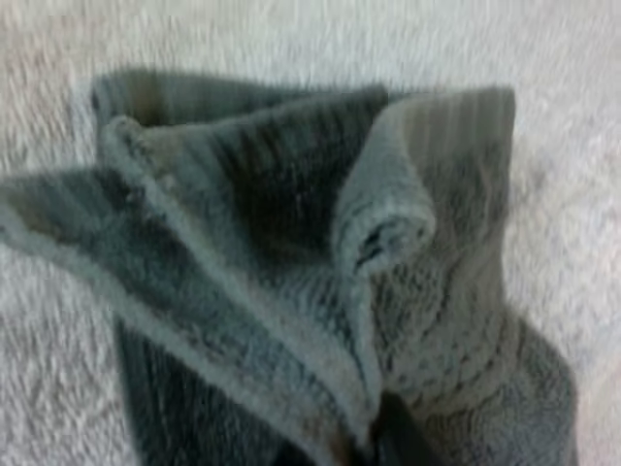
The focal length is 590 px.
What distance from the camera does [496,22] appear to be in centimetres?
21.2

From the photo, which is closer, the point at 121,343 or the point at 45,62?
the point at 121,343

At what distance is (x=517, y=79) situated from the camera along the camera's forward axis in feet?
0.711

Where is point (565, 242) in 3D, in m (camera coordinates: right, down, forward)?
(0.094, -0.001, 0.229)

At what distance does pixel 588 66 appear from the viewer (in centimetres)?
23.0

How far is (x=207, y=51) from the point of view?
0.535ft

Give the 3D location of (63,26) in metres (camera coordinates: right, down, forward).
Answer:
(-0.068, -0.057, 0.157)

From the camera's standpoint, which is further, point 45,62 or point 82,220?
point 45,62

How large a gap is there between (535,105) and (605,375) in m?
0.112

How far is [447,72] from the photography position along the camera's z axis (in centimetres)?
20.5

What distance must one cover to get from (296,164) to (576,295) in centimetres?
15.6

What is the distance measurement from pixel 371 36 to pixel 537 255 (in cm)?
10.2

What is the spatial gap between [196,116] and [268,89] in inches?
1.96

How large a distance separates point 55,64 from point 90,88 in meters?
0.014

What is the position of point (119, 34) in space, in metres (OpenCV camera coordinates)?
(-0.055, -0.057, 0.163)

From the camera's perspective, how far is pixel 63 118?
0.159 meters

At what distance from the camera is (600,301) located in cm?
23.7

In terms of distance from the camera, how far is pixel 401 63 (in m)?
0.198

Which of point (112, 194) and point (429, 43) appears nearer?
point (112, 194)

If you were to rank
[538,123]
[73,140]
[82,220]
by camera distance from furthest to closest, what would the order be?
[538,123], [73,140], [82,220]

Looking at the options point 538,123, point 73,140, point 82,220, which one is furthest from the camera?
point 538,123

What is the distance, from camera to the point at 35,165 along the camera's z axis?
6.16 inches
